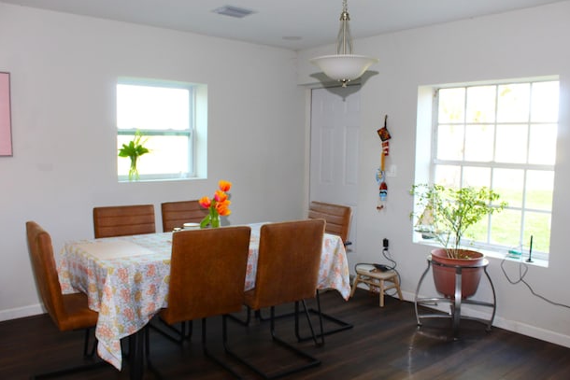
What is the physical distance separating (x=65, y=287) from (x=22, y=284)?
1.19m

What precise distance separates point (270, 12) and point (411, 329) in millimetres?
2745

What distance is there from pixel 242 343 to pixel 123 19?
2.86 meters

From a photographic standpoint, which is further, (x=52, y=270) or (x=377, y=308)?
(x=377, y=308)

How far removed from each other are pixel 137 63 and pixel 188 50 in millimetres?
548

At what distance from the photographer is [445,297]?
4471 millimetres

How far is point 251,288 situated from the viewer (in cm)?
341

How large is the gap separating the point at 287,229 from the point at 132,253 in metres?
0.95

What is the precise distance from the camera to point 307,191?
20.0ft

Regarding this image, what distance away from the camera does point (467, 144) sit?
15.2 ft

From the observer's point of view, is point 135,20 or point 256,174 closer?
point 135,20

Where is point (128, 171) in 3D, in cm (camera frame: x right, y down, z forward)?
(-145, -17, 487)

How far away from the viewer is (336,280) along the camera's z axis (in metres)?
3.79

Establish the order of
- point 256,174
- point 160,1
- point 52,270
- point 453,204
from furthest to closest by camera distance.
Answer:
point 256,174 → point 453,204 → point 160,1 → point 52,270

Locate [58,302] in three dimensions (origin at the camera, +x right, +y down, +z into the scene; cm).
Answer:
(-121, 60, 278)

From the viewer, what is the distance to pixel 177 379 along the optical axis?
317 cm

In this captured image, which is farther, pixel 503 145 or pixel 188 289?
pixel 503 145

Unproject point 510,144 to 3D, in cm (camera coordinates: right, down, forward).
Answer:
(186, -38, 434)

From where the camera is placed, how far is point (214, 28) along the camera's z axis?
479 centimetres

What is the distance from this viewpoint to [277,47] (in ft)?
18.6

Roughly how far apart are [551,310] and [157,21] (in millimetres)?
3924

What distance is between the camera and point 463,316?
4362 mm

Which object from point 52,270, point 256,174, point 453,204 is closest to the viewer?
point 52,270
